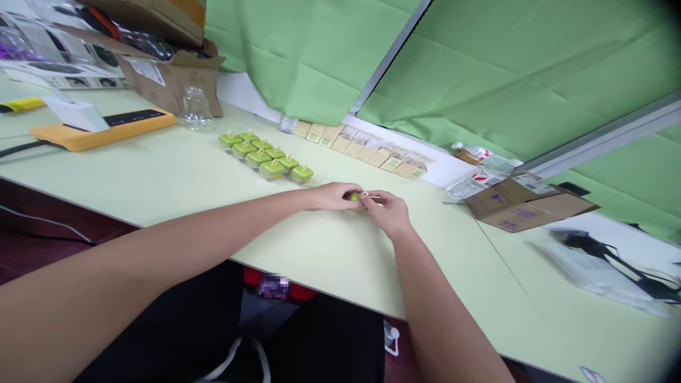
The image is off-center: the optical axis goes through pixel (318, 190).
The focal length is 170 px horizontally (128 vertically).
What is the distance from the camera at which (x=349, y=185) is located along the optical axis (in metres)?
0.34

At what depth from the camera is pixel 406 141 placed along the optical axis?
61.5 centimetres

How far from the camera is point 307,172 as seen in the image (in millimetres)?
379

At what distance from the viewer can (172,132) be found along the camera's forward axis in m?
0.39

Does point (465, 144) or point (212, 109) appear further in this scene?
point (465, 144)

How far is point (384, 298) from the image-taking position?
0.829ft

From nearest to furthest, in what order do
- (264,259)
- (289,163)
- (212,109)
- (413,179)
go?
(264,259)
(289,163)
(212,109)
(413,179)

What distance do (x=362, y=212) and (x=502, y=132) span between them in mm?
688

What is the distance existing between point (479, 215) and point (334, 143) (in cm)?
60.6

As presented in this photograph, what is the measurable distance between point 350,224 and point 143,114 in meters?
0.55

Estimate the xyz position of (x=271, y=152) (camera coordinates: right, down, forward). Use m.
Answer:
(-0.113, -0.120, 0.403)

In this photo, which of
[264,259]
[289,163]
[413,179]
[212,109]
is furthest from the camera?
[413,179]

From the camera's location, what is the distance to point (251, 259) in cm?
23.6

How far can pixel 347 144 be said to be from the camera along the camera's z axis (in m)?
0.61

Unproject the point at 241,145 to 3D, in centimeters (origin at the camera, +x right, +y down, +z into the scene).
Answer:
(-17.3, -13.2, 37.8)

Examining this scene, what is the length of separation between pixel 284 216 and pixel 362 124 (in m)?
0.53

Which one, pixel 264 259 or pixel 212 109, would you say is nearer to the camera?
pixel 264 259

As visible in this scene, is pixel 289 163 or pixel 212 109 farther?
pixel 212 109

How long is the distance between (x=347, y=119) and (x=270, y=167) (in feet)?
1.30

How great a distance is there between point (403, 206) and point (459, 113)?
590 millimetres

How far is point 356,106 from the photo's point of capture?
1.984 feet

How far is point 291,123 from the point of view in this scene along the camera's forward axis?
0.58m

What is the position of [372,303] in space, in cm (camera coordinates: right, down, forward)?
(7.7, 21.6, 24.0)
